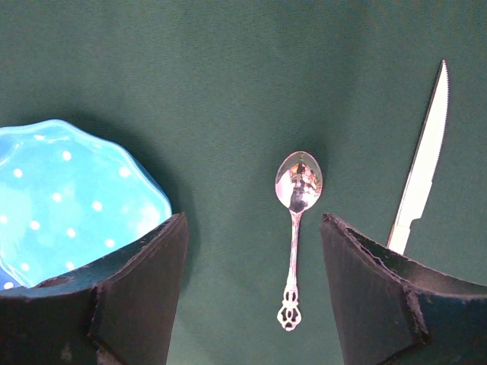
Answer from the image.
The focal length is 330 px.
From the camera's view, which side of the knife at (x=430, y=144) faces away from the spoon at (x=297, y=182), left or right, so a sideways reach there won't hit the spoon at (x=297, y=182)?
right
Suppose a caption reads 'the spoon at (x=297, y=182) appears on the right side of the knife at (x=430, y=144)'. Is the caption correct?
no
